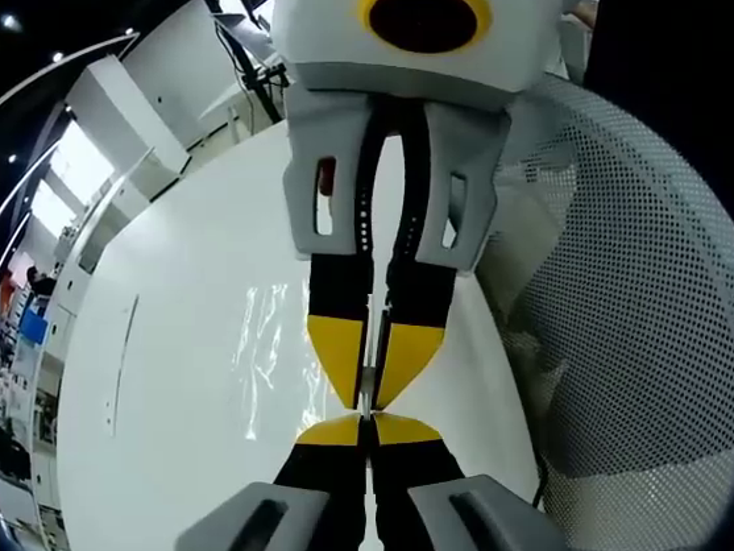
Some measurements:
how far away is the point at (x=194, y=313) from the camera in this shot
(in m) It's 0.337 m away.
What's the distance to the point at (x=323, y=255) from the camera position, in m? Roughly 0.102 m from the viewpoint.
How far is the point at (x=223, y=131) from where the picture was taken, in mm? Roughly 3685 mm from the viewpoint.
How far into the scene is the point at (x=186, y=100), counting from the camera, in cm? Depth: 316.6 cm.
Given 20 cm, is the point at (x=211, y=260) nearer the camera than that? no
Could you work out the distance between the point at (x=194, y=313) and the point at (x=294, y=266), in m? It comes to 0.172 m.
